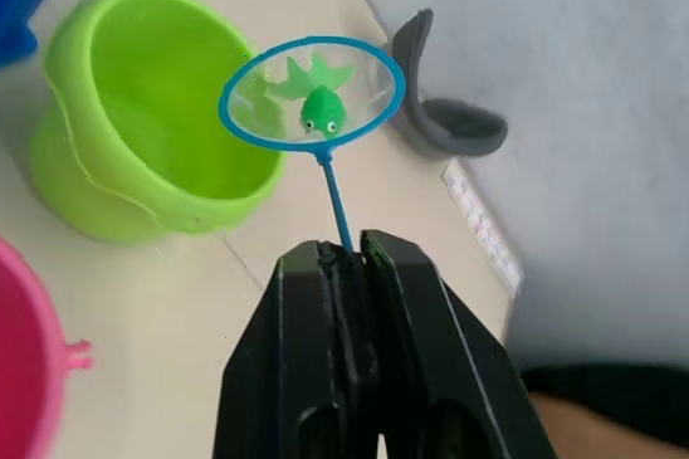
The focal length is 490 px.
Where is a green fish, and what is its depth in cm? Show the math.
Location: (322, 110)
Edge pixels: (303, 104), (343, 118)
Span in the image = sqrt((343 - 303)**2 + (118 - 104)**2) = 42 px
Actual span ~ 1.7 cm
Depth = focal length * actual span / span in the image = 490 * 1.7 / 42 = 19.8 cm
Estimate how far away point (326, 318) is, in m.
0.07
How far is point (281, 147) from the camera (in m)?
0.19
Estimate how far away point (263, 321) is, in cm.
6.8
